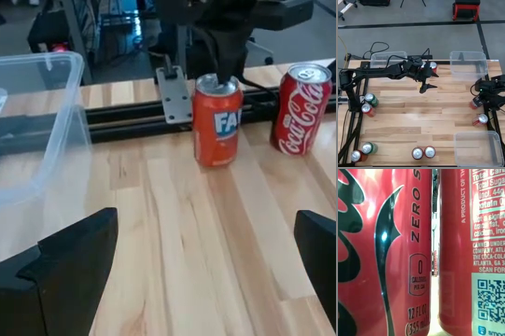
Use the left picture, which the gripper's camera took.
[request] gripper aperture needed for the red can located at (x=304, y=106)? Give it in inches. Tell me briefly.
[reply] The red can located at (x=304, y=106): about 2.4 inches.
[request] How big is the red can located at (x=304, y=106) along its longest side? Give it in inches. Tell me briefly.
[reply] 5.1 inches.
